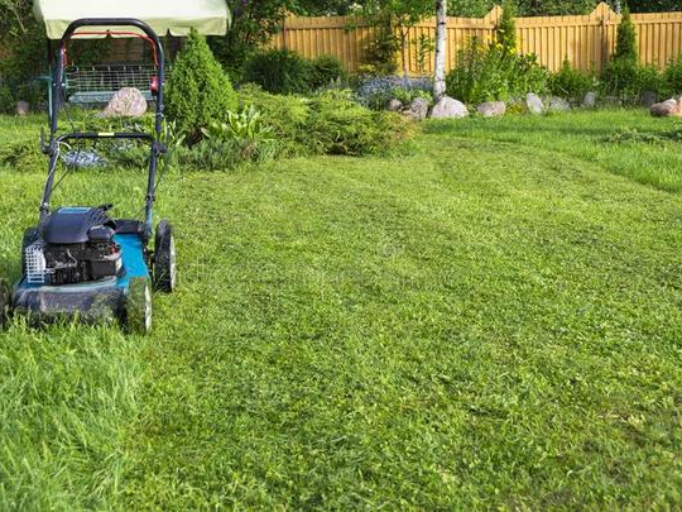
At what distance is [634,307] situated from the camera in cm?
427

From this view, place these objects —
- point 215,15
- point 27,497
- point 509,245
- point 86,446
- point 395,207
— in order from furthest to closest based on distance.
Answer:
point 215,15 > point 395,207 > point 509,245 > point 86,446 > point 27,497

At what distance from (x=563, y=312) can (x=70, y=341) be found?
8.36 ft

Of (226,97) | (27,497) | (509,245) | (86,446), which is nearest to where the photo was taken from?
(27,497)

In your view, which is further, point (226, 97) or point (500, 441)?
point (226, 97)

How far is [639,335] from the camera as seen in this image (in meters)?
3.88

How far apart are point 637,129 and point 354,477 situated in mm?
10205

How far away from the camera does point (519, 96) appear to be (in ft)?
52.9

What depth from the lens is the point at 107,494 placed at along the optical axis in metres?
2.59

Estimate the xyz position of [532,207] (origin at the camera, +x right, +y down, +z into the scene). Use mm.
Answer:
(1682, -422, 6846)

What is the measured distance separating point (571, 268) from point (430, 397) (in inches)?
84.1

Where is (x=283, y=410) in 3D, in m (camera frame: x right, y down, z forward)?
(-0.24, 0.64, 3.20)

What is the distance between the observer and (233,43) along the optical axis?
1684 centimetres

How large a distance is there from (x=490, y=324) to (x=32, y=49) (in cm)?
1480

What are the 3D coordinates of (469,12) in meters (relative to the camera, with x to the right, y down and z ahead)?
(4.13, -7.86, 25.09)

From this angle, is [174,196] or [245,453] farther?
[174,196]

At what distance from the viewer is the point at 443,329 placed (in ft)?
13.2

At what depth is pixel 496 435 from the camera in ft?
9.67

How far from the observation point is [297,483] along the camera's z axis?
2695mm

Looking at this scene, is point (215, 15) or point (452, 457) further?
point (215, 15)

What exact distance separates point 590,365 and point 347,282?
5.69 feet

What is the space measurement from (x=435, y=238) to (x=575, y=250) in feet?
3.35

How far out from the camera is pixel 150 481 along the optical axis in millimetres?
2684
